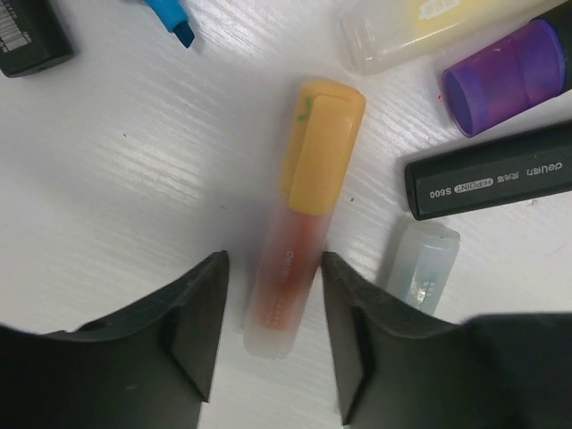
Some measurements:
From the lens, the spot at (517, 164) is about 5 inches away.
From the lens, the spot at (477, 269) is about 6 inches away.
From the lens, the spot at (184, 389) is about 3 inches away.
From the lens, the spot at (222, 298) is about 5 inches away.
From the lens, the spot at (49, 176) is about 5 inches away.
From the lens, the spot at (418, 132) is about 5 inches away.
